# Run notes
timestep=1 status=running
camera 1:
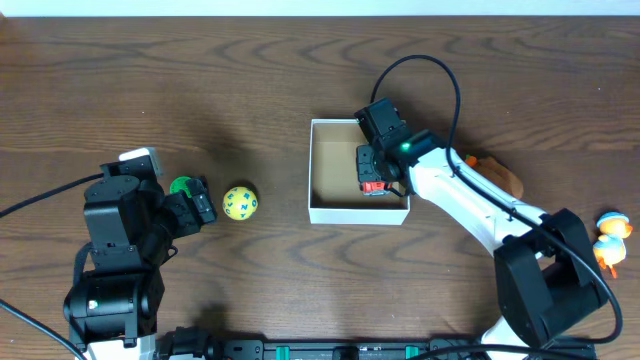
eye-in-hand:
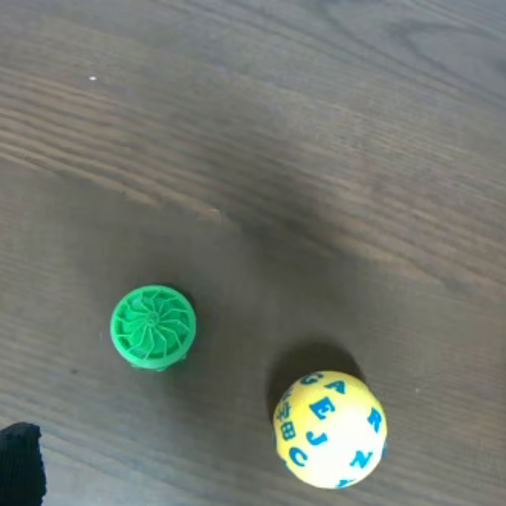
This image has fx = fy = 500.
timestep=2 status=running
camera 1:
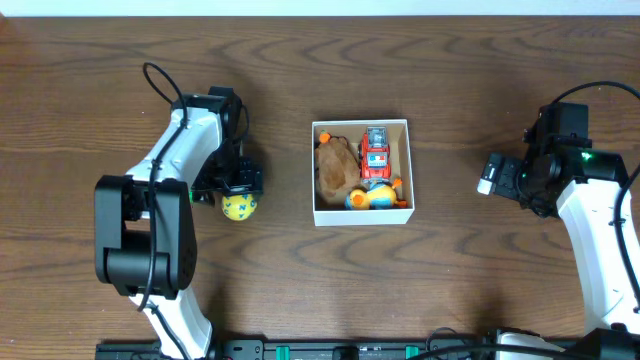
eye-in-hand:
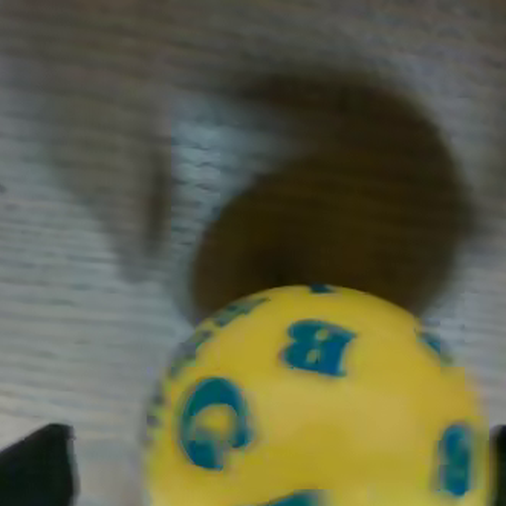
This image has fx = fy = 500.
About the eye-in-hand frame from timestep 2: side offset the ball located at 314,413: right by 0.7 cm
